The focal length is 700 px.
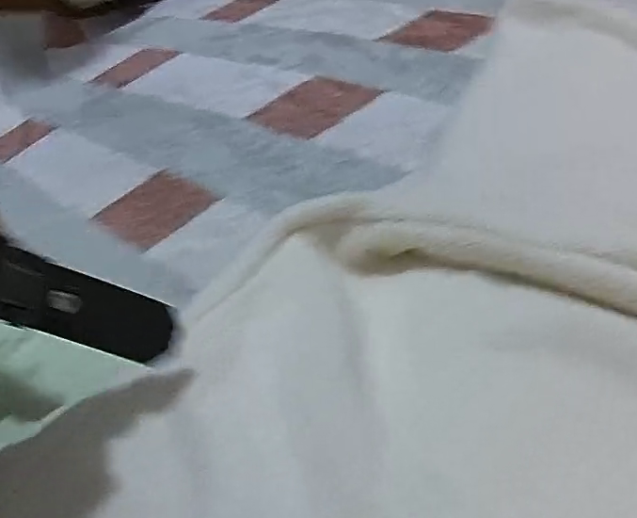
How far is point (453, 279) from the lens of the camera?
263mm

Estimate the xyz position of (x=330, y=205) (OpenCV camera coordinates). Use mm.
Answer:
(5, -21, 279)

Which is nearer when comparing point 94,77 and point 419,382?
point 419,382

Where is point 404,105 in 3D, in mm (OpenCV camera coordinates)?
(53, -91, 413)

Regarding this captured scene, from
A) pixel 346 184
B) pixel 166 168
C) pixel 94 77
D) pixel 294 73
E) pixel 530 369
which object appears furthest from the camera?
pixel 94 77

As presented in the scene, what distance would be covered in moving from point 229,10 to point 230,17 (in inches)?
0.88

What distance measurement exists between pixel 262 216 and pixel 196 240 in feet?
0.118

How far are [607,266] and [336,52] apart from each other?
12.48 inches

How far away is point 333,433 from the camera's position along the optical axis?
21.2cm

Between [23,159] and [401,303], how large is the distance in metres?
0.373

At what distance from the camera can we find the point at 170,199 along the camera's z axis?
1.293 ft

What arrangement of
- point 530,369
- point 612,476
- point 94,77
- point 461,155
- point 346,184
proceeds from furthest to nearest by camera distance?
point 94,77, point 346,184, point 461,155, point 530,369, point 612,476

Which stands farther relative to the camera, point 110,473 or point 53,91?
point 53,91

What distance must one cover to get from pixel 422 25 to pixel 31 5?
0.414 m

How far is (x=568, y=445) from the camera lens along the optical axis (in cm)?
19.6

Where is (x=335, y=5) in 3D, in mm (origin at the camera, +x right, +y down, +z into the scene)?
(24, -223, 592)

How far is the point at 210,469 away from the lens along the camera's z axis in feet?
0.657

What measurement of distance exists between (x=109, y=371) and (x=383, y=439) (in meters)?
0.109

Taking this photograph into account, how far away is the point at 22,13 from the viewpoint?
66.0cm

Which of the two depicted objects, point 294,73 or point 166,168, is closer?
point 166,168

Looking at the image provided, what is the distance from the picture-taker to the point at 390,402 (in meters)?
0.224

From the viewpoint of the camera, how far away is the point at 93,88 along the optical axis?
0.593 meters

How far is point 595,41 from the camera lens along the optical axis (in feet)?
1.200
